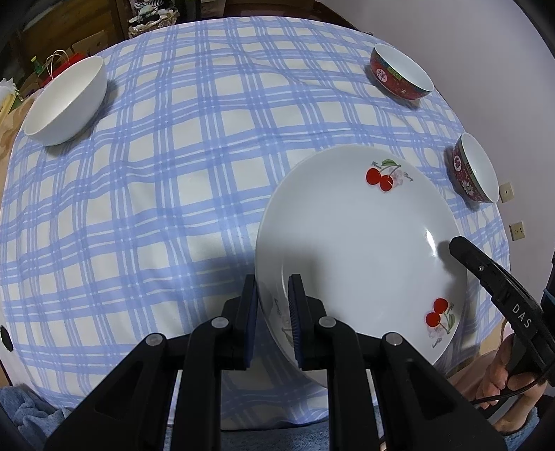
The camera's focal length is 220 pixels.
Is the point at 334,113 nearer to the camera than the point at 165,283, or the other way round?
Answer:
The point at 165,283.
Straight-line distance, the point at 165,283 to the point at 433,262 in millimeters?
Answer:
Roughly 231 mm.
What's the depth of the point at 361,86 in this frame in millimeters?
Answer:
Roughly 244 mm.
How far away does the point at 281,263 sit from the point where this was shot in millimeters?
Answer:
Roughly 132 mm.
Measure how far the point at 374,265 and the point at 361,86 are from each other. [millimeters]
Answer:
Roughly 247 mm.
